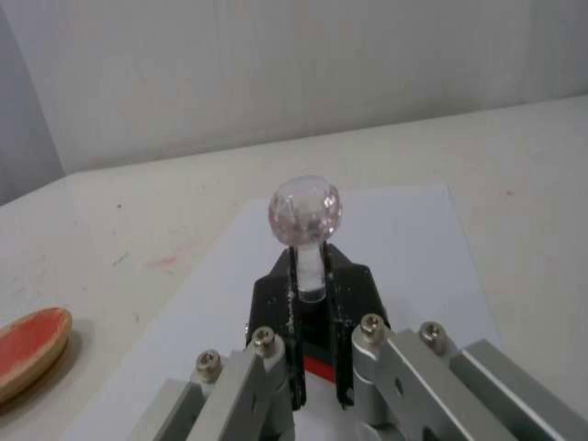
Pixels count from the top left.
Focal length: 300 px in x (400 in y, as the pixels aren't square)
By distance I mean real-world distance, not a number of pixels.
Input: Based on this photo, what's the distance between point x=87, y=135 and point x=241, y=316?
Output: About 64.8 cm
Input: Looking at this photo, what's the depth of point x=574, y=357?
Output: About 13.7 cm
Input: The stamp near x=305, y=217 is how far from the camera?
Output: About 11.7 cm
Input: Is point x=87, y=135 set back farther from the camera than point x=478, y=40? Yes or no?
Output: Yes
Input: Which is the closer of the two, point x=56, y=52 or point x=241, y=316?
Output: Point x=241, y=316
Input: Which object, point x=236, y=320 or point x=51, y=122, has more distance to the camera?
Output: Point x=51, y=122
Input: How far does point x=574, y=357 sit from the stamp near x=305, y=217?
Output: About 13.7 cm
